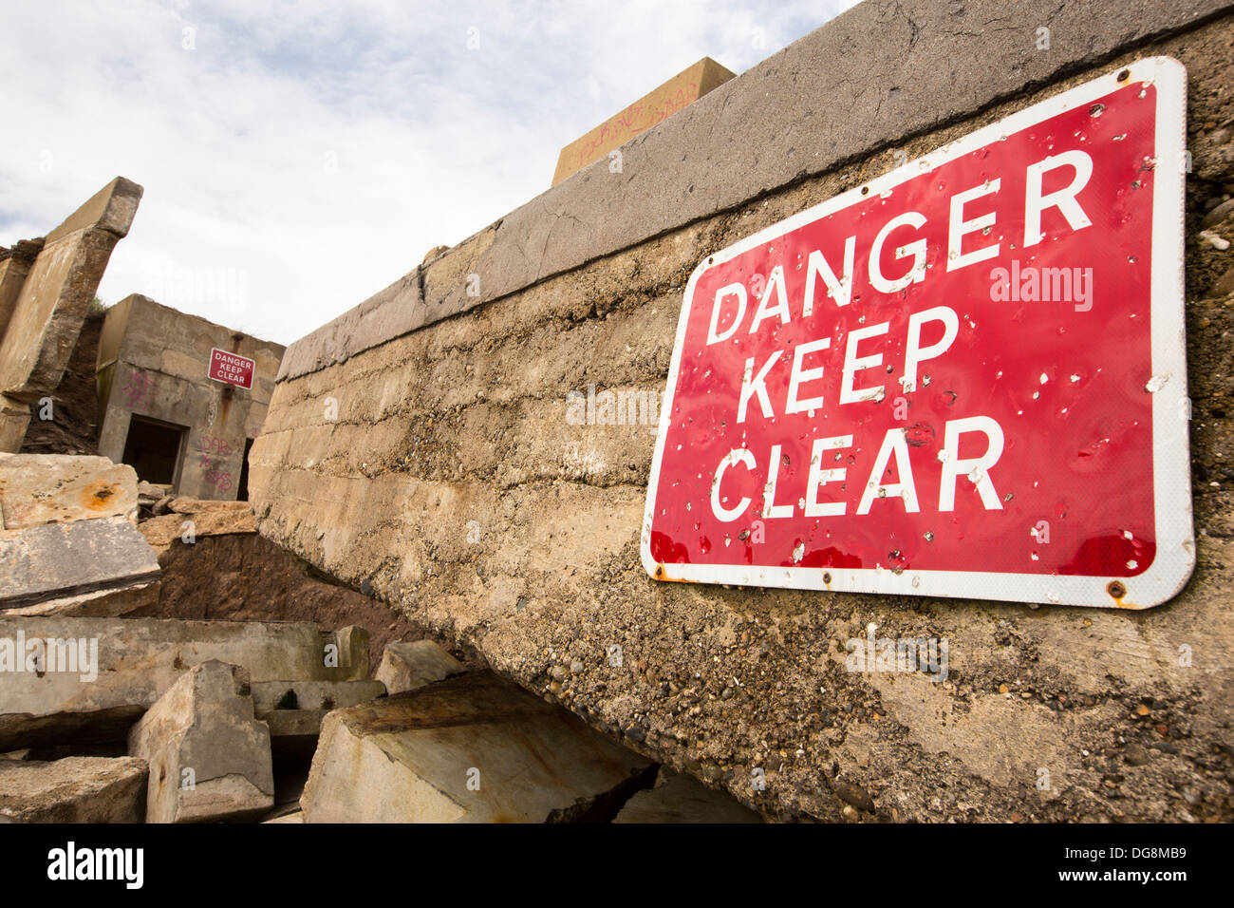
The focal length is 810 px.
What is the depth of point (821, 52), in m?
2.314
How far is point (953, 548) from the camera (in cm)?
167.9
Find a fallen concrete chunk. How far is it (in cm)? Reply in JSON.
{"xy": [465, 759], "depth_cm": 263.6}
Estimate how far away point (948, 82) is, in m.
1.978
